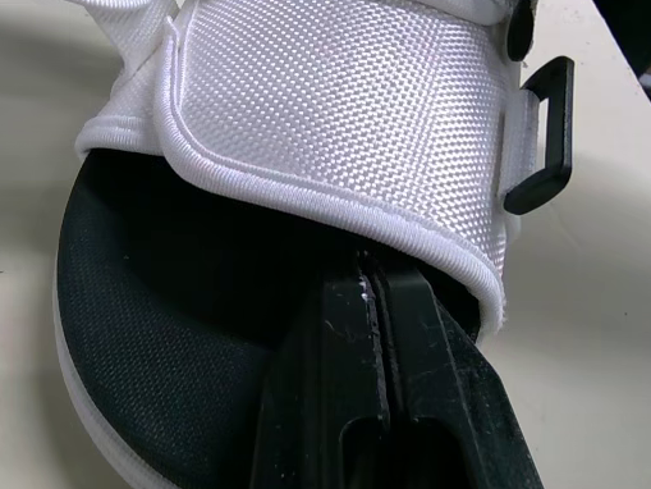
Quick one: depth of the spot at pixel (88, 402)?
around 0.088 m
Looking at this photo, what's the depth of the spot at pixel (645, 154)?
around 0.217 m
What is the depth value of the spot at pixel (394, 286)?
around 0.070 m
Which one is closer to the lens, the spot at pixel (365, 318) or the spot at pixel (99, 277), in this image?
the spot at pixel (365, 318)
The spot at pixel (137, 72): less than 0.2 m from camera? Return a boolean.
true
So how far away from us is the spot at pixel (156, 362) in this picture?
around 0.091 m
